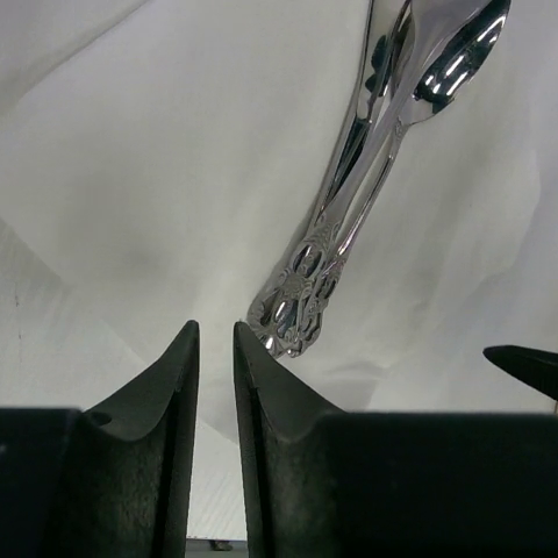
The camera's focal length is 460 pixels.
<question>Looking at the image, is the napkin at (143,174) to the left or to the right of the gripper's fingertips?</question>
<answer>left</answer>
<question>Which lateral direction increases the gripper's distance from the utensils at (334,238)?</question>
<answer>left</answer>
